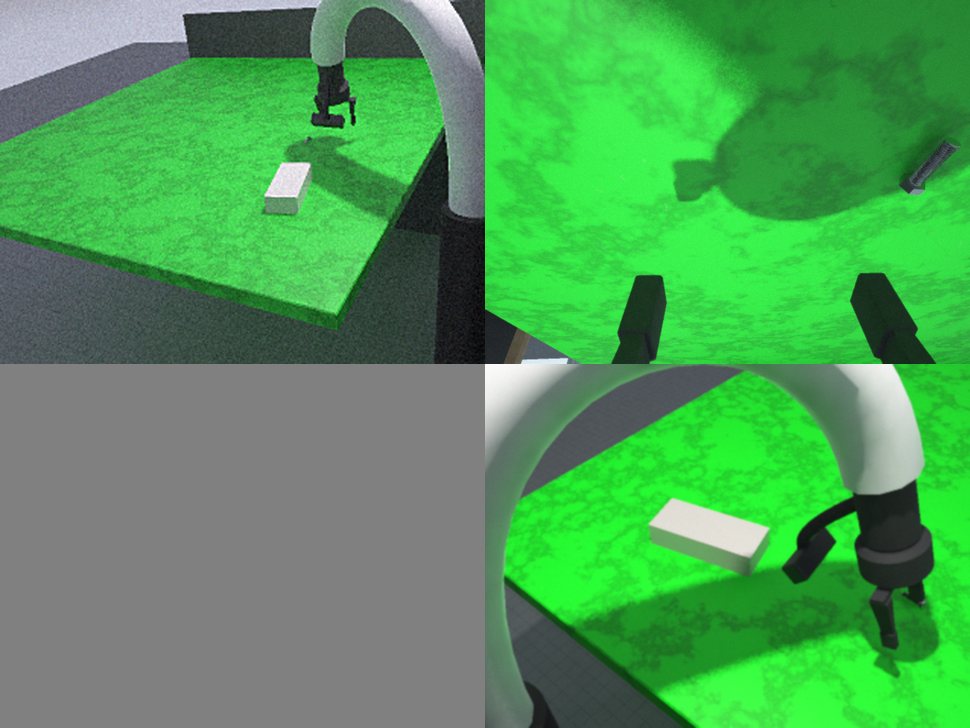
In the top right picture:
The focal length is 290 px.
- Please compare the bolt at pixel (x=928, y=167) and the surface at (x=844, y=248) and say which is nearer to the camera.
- the bolt at pixel (x=928, y=167)
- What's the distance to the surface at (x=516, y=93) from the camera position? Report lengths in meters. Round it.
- 0.09 meters
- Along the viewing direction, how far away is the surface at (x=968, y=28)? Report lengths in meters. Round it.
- 0.08 meters
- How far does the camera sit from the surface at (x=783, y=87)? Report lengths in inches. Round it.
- 4 inches
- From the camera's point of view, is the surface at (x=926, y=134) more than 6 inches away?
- no
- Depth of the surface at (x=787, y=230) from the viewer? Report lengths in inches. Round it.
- 6 inches
